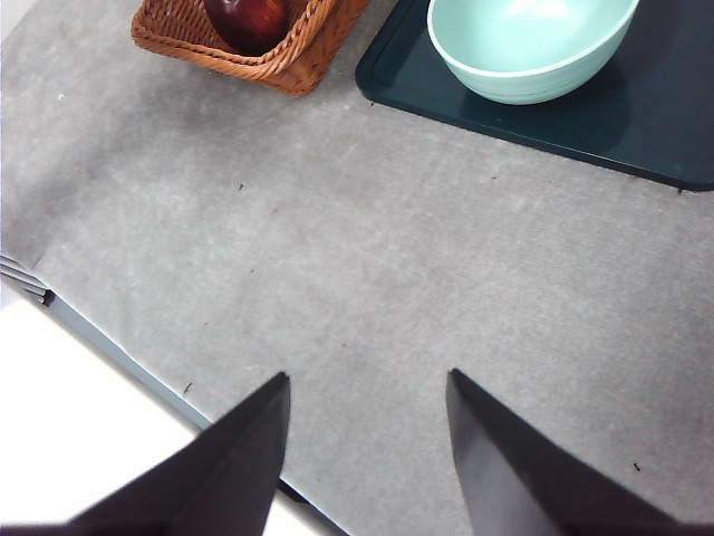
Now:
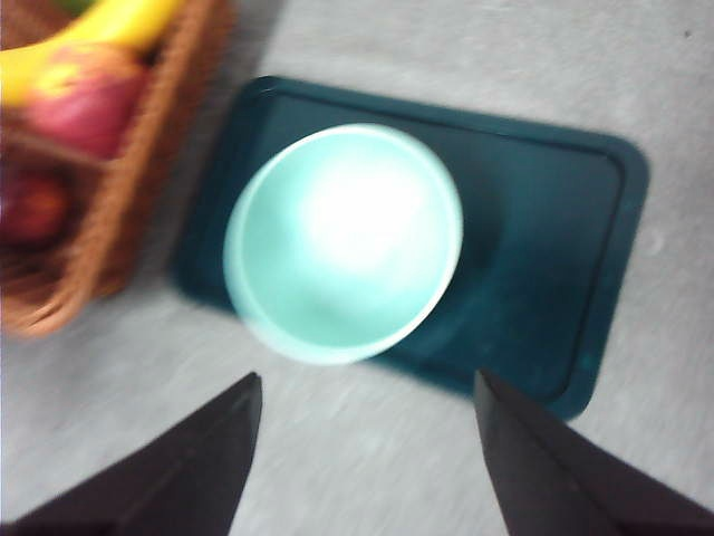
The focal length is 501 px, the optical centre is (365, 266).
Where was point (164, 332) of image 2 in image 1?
[344, 120]
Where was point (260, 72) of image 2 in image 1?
out of view
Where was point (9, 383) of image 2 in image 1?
[208, 156]
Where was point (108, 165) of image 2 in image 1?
out of view
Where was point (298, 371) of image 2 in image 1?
[457, 149]
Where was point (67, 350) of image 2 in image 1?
[260, 133]
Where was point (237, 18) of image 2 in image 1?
out of view
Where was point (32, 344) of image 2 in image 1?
[233, 129]
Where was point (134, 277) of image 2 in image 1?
[325, 81]
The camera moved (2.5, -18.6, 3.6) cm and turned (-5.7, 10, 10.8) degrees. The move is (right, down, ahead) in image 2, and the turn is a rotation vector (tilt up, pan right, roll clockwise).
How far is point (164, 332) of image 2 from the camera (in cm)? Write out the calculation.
In image 1: (344, 120)
Lens distortion: small
Corrected for the turn = (344, 120) rotated by (5.7, -10, -10.8) degrees = (219, 75)
Disparity in y = 75 − 332 = -257 px
Pixels from centre = 75 − 266 = -191 px
Depth = (focal length × move down − pixels from centre × move ahead) ÷ disparity = (501 × (-18.6) − (-191) × 3.6) ÷ (-257) = (-9318.6 − (-687.6)) ÷ (-257) = -8631 ÷ (-257) = 33.6 cm
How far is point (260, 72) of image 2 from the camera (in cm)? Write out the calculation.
In image 1: out of view, so can't triangulate
Depth ≈ 36.2 cm
